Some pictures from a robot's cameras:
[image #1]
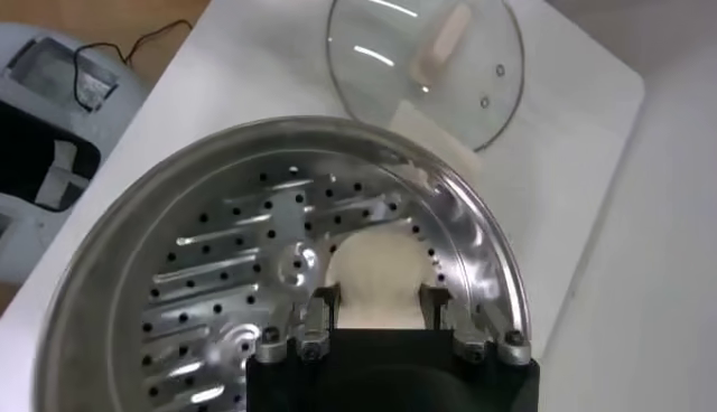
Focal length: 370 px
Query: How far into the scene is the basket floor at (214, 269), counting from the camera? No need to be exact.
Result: ~28 centimetres
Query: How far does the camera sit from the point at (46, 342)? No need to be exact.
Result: ~19 centimetres
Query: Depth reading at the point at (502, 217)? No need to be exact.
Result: ~52 centimetres
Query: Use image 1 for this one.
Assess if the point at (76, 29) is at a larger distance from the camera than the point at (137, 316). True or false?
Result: true
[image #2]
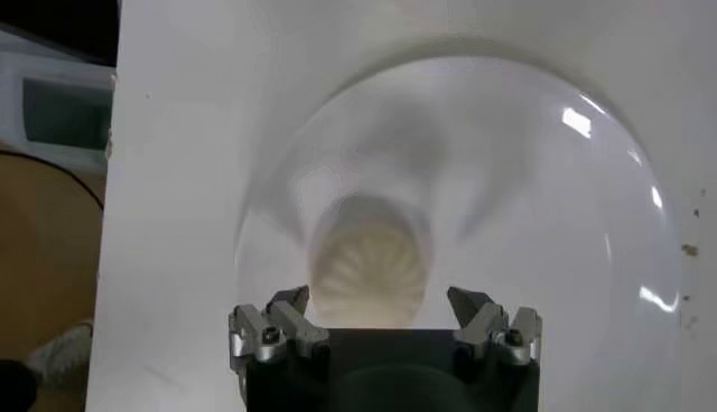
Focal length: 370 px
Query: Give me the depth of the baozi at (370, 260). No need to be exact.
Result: ~25 centimetres
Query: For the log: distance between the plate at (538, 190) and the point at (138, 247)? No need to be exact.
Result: ~29 centimetres
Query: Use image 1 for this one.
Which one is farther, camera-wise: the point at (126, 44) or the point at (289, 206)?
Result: the point at (126, 44)
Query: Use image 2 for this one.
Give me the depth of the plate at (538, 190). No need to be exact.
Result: ~27 centimetres
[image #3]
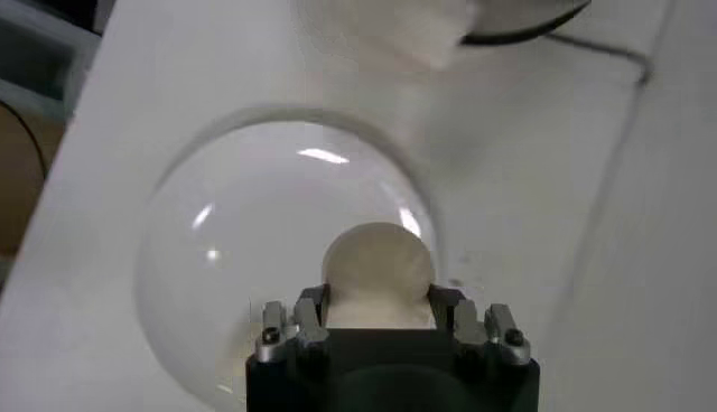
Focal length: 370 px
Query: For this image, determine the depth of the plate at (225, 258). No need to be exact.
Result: ~39 centimetres
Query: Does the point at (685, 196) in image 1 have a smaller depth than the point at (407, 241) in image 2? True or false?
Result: false
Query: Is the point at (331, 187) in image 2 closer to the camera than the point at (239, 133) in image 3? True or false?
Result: true
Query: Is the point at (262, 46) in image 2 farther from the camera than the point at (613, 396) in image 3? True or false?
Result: false
